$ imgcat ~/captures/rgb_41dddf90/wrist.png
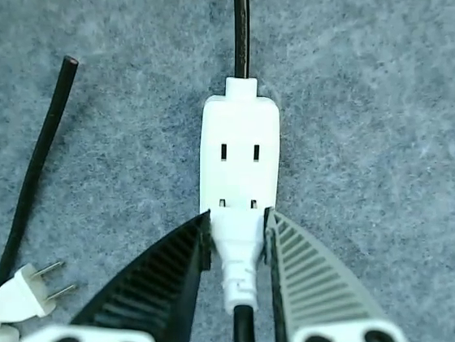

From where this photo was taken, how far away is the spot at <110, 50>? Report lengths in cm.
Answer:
15 centimetres
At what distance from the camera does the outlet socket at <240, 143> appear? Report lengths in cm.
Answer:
13 centimetres
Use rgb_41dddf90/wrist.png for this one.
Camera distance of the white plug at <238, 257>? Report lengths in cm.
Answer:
12 centimetres
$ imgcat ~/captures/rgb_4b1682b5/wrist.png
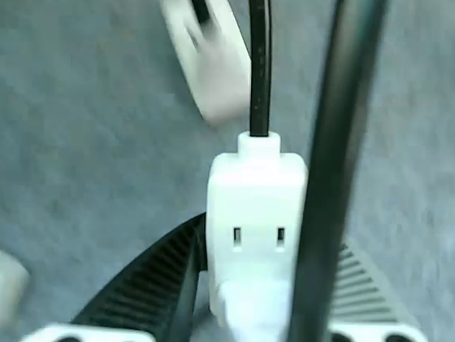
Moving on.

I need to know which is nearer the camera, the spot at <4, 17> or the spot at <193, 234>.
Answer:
The spot at <193, 234>
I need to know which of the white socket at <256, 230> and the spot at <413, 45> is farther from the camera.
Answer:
The spot at <413, 45>
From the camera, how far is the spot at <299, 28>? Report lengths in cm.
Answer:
17 centimetres
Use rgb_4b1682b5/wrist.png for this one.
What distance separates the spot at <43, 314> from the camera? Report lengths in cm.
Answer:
18 centimetres
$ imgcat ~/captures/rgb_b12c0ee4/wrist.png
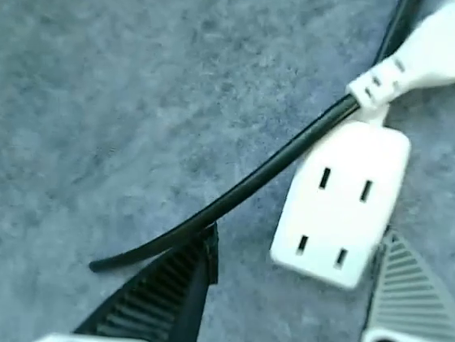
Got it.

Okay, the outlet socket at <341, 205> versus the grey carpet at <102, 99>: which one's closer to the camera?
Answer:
The outlet socket
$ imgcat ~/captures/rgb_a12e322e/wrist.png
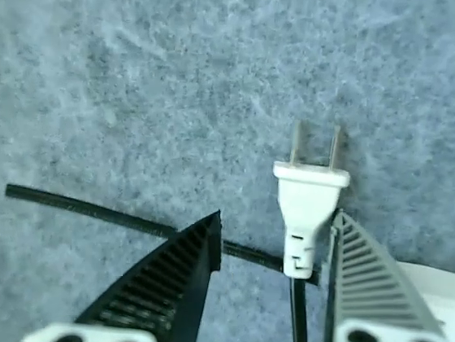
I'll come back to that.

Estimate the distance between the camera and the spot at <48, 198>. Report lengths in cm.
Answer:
15 centimetres
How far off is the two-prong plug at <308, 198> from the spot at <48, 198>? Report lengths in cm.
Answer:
10 centimetres
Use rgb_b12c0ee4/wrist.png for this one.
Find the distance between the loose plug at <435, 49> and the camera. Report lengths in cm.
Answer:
10 centimetres
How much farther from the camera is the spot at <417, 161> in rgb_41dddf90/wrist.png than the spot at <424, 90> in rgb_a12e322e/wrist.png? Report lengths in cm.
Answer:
4 centimetres
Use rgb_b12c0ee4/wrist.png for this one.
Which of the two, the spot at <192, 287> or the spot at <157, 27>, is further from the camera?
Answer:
The spot at <157, 27>
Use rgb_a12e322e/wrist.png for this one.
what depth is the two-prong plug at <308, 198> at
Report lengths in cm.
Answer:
12 centimetres
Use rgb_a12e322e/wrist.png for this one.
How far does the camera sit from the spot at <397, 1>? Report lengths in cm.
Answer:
10 centimetres
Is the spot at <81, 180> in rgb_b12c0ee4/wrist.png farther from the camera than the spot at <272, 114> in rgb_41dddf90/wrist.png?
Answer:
Yes
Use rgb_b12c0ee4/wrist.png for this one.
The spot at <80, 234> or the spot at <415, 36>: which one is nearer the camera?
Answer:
The spot at <415, 36>
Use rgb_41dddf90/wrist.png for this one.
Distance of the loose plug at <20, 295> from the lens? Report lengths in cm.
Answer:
17 centimetres
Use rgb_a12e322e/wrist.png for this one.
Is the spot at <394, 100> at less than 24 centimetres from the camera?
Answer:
Yes
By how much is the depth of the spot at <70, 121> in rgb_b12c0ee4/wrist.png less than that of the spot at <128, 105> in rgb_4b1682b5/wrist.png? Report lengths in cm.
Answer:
3 centimetres
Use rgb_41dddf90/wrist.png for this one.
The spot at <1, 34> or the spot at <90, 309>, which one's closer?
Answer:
The spot at <90, 309>
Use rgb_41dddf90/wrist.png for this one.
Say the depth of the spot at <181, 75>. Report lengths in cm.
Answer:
15 centimetres
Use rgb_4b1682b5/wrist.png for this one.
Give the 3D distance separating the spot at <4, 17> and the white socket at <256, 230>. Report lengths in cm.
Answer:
16 centimetres
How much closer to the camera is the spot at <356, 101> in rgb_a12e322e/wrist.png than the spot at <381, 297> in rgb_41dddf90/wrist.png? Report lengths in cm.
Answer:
5 centimetres
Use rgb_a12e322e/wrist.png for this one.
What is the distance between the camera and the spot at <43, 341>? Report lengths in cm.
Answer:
7 centimetres
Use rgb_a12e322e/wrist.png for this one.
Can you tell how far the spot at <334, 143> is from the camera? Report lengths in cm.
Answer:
12 centimetres
